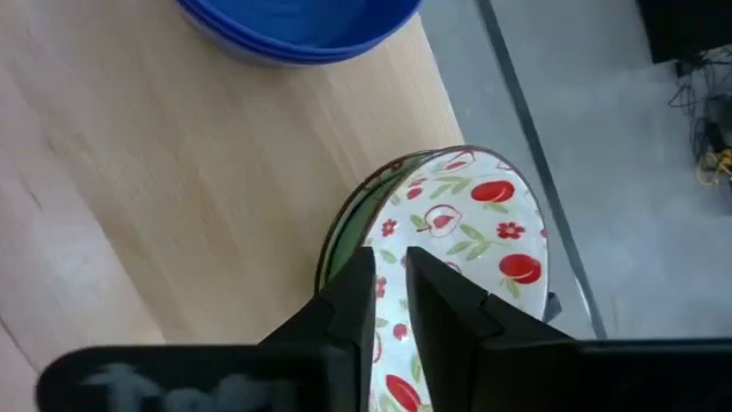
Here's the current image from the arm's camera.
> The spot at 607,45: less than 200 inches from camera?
Yes
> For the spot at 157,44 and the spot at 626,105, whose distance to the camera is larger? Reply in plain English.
The spot at 626,105, by depth.
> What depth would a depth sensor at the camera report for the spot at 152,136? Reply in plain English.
6.6 inches, roughly.
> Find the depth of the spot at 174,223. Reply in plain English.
Roughly 6.7 inches.
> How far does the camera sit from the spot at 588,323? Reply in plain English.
Looks like 81.8 inches.
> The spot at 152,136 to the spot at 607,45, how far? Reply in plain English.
Close to 101.8 inches.
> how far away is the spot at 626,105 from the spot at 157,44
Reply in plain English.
Around 104.5 inches.
